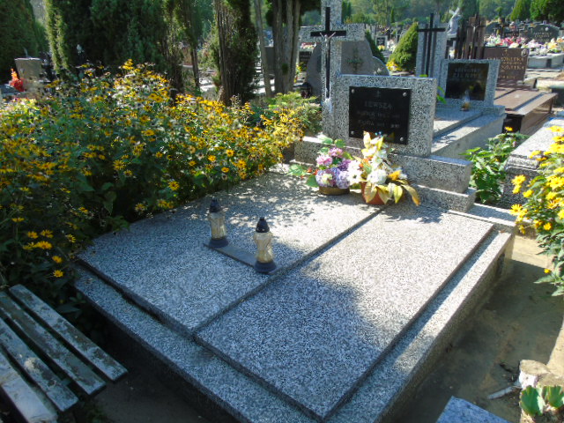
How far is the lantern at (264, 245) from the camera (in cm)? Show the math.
Edge pixels: (263, 217), (264, 273)
True span ≈ 26.5 cm
Span in the image = √((264 − 263)² + (273 − 217)²) = 56 px
Focal length ≈ 410 px
Depth = focal length × true span ÷ span in the image = 410 × 26.5 ÷ 56 = 194.0 cm
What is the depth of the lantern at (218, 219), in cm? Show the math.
Edge pixels: (215, 197), (215, 248)
True span ≈ 30.9 cm
Span in the image = 248 − 197 = 51 px
Depth = focal length × true span ÷ span in the image = 410 × 30.9 ÷ 51 = 248.4 cm
